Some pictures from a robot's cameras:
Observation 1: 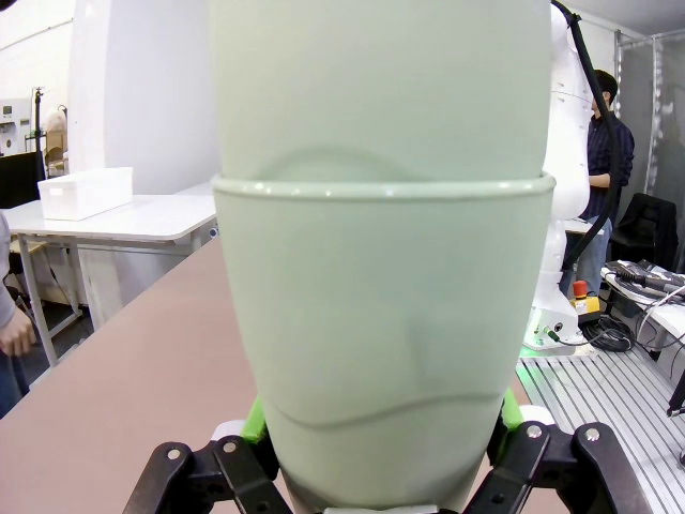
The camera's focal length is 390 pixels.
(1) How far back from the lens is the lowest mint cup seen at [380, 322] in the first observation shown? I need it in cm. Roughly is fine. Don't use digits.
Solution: Seven centimetres.
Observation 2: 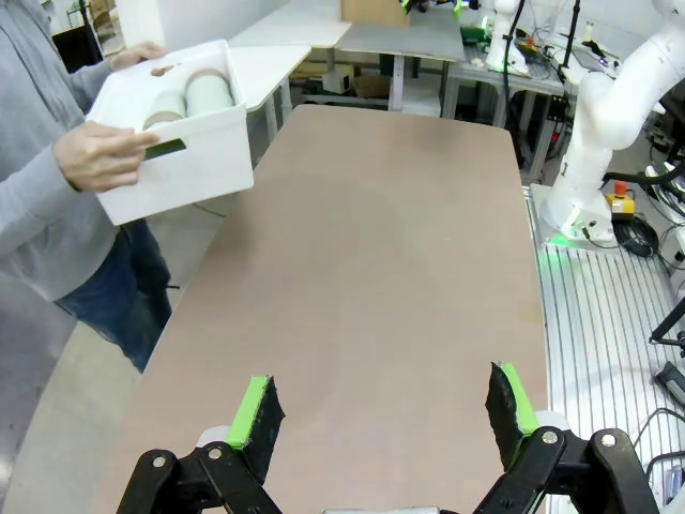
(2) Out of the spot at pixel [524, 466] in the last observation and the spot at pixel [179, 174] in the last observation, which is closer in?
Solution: The spot at pixel [524, 466] in the last observation.
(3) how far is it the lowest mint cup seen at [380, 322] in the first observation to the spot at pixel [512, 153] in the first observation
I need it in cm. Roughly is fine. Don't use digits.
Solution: Four centimetres.
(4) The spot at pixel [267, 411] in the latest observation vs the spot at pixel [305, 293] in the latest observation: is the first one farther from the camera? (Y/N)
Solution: N.
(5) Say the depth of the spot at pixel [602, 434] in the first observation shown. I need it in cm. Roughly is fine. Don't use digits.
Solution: Eight centimetres.
